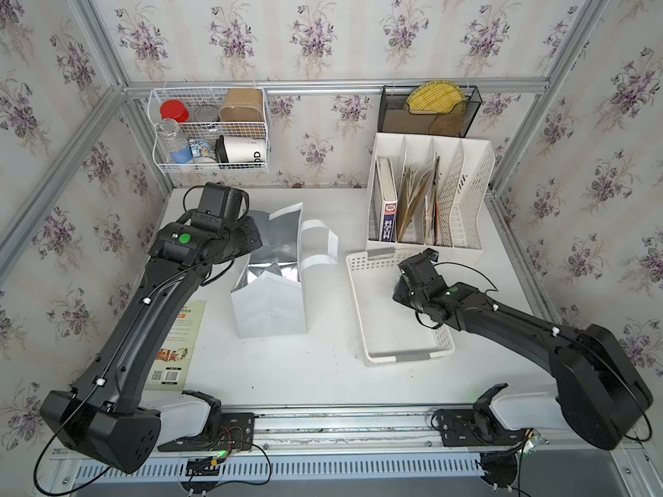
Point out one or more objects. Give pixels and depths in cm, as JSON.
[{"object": "purple white spine book", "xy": [386, 177], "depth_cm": 90.8}]
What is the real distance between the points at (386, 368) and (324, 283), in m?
0.275
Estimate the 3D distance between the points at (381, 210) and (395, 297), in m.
0.219
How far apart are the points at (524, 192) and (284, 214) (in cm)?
81.8
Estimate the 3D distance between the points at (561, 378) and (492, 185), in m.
0.938
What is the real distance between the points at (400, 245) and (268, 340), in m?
0.441
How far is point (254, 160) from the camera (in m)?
0.965
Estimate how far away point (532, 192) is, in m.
1.070
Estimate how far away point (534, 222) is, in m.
1.087
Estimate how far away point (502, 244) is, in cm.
107.5
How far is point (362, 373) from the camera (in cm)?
83.7
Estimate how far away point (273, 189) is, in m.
1.251
